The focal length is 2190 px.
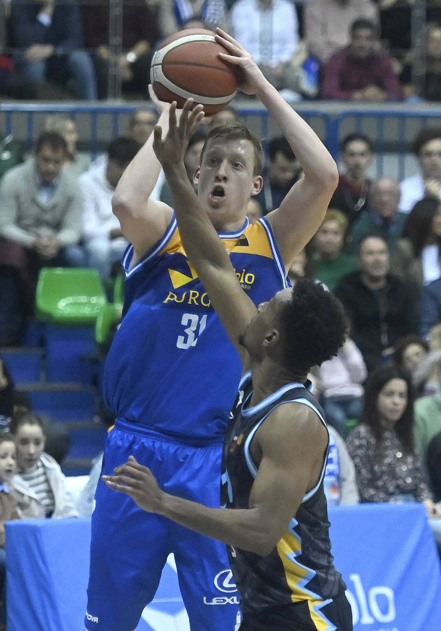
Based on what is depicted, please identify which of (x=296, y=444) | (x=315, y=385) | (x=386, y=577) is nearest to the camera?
(x=296, y=444)

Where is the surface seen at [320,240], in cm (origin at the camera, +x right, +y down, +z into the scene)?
(75, -57, 1653)

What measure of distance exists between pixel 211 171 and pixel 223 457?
168 cm

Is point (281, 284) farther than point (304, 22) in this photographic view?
No

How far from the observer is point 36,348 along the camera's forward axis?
16906 mm

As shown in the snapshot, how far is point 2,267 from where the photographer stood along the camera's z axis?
1634 cm

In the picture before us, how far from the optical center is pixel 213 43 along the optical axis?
753 cm

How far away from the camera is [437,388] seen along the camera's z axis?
14.8 meters

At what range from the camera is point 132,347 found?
7801 mm

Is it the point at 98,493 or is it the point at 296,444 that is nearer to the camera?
the point at 296,444

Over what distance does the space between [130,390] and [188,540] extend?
595mm

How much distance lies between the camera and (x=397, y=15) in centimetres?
2325

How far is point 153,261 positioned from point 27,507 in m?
4.38

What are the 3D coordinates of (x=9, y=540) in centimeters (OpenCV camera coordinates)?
(-101, 108, 1054)

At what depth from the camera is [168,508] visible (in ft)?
18.8

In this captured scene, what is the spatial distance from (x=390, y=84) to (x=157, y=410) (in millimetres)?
14411

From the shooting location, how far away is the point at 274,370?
20.3 ft

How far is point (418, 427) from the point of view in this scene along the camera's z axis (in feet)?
47.0

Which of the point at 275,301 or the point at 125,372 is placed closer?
the point at 275,301

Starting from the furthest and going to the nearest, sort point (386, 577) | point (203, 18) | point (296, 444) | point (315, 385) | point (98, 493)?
point (203, 18) → point (315, 385) → point (386, 577) → point (98, 493) → point (296, 444)

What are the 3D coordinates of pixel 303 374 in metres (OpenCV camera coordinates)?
(0.24, 0.17, 6.21)

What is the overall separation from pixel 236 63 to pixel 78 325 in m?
9.38

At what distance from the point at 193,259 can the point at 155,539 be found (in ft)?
3.87
